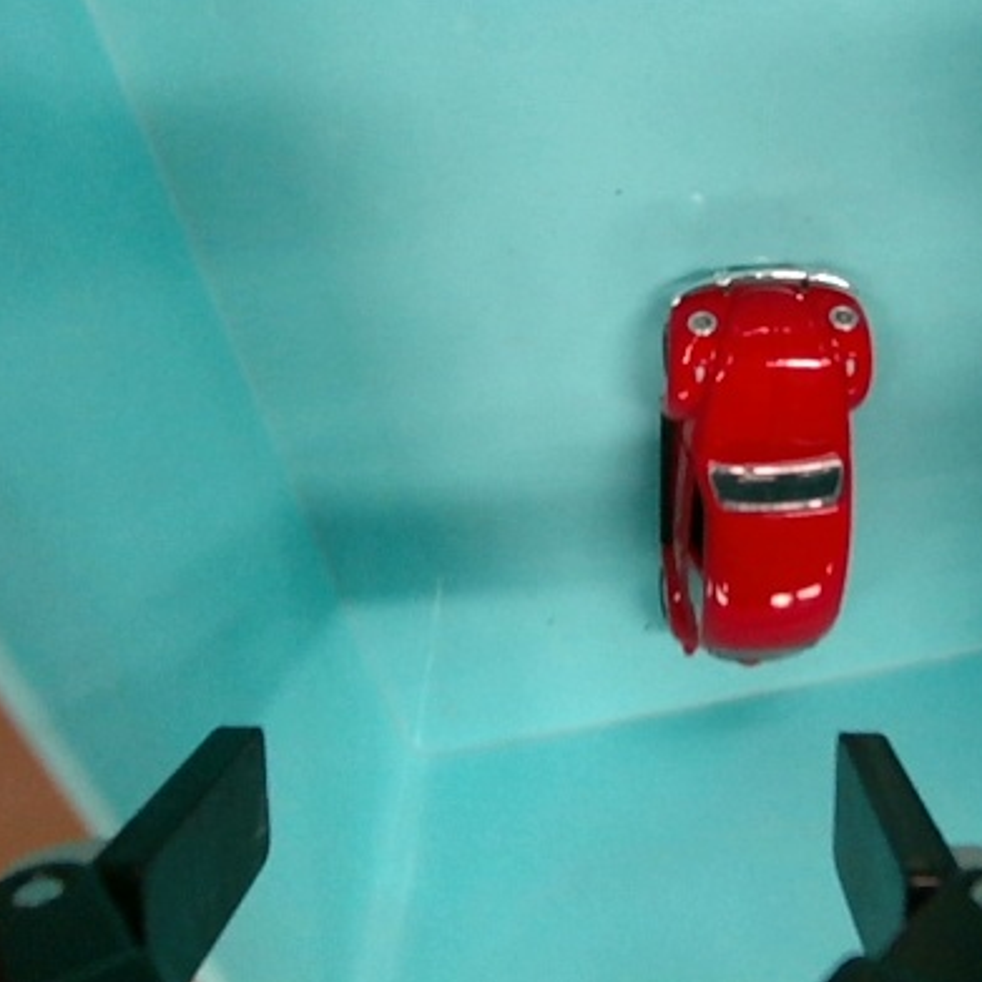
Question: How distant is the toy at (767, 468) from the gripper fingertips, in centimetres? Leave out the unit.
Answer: 8.0

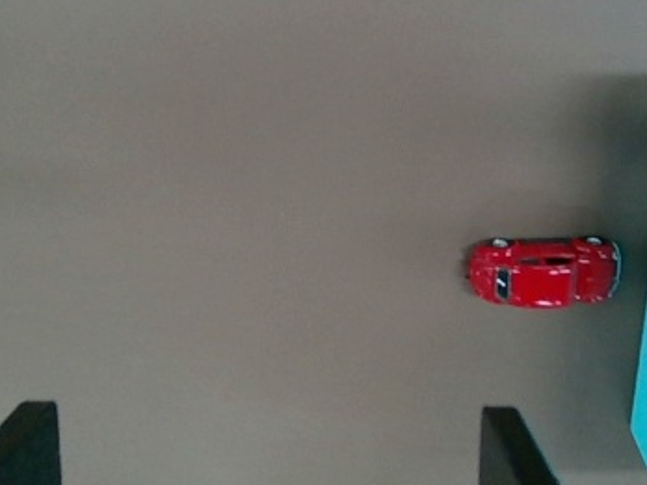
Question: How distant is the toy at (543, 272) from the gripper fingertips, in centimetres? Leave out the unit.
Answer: 38.2

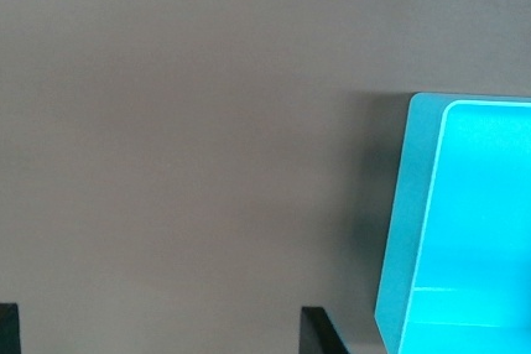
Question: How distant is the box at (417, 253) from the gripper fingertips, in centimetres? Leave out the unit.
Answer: 40.5

